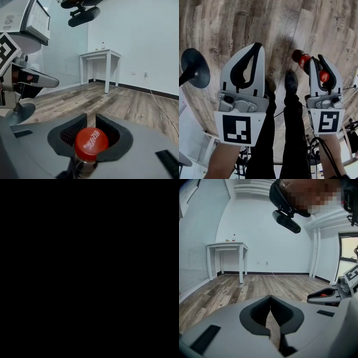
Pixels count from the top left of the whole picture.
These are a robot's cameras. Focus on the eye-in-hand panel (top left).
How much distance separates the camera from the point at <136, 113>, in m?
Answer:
0.59 m
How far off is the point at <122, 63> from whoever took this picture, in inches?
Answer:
50 in
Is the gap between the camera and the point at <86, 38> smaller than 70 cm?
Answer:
nope
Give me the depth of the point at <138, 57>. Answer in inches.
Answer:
39 in
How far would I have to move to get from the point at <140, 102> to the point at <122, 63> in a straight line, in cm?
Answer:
93 cm
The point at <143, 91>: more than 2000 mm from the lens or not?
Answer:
nope
